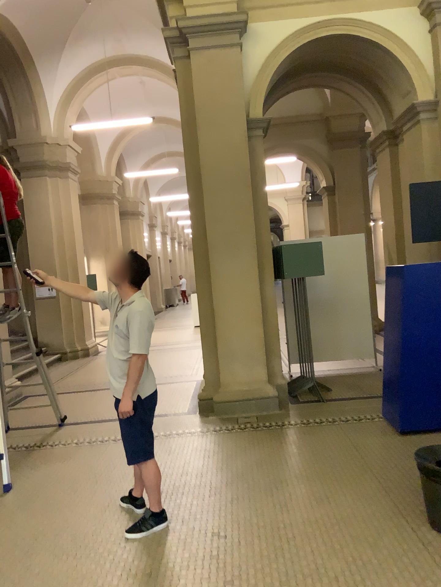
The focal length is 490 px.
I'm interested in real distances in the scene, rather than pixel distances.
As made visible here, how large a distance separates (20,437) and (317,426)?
284cm

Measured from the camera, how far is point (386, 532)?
8.95ft

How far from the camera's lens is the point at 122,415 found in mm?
2820

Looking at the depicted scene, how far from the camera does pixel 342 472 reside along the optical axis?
11.7 feet

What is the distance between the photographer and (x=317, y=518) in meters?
2.94

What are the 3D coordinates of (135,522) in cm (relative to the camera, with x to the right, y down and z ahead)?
(-52, 140, 296)

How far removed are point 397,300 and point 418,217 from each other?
0.76 m

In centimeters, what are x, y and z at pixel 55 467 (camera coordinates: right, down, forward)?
(-140, 149, 412)

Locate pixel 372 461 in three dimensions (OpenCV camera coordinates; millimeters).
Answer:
(1143, 1285, 3713)

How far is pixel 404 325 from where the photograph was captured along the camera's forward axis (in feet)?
13.8

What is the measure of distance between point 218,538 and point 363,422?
2.24m

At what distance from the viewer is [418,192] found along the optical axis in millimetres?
4328

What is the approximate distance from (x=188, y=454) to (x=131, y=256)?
2.01 m

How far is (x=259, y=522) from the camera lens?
2.94 m

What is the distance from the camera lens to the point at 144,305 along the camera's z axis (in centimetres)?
289

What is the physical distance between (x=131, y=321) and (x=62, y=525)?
1465 mm

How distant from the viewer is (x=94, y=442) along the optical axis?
4.66 meters
